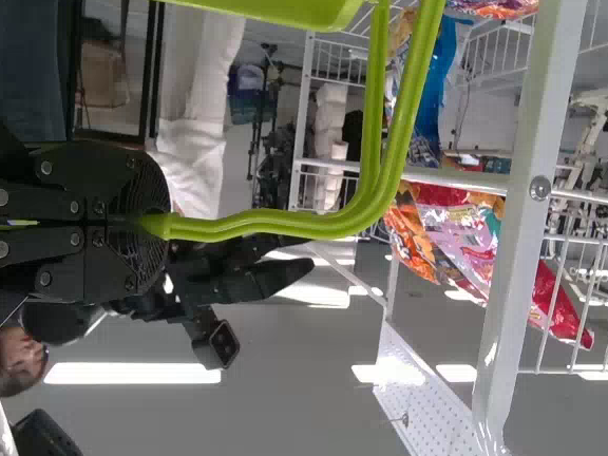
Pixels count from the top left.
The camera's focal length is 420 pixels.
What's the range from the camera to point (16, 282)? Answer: 4.8 inches
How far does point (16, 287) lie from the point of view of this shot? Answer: 4.8 inches
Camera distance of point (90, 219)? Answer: 5.5 inches
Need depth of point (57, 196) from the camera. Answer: 5.0 inches
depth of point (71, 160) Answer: 5.2 inches
